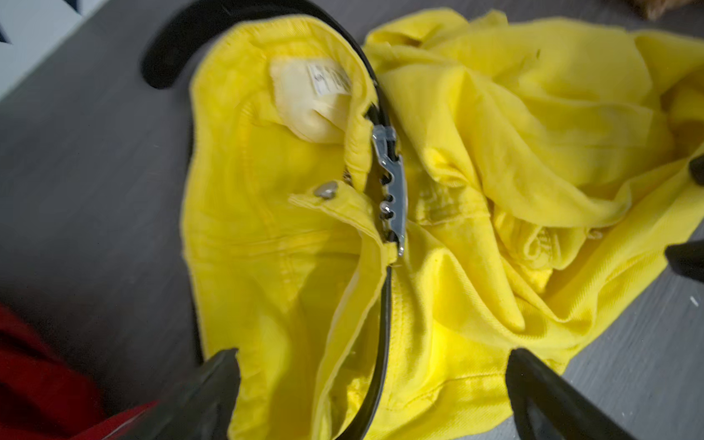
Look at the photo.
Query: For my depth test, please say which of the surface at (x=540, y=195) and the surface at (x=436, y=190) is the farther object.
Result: surface at (x=436, y=190)
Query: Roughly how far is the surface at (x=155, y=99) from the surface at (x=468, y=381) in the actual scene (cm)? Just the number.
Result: 35.6
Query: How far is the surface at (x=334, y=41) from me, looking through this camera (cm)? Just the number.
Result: 19.1
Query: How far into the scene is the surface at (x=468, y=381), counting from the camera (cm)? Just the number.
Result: 19.4
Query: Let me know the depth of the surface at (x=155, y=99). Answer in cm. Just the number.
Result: 27.8
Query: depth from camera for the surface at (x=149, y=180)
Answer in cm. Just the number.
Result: 26.5
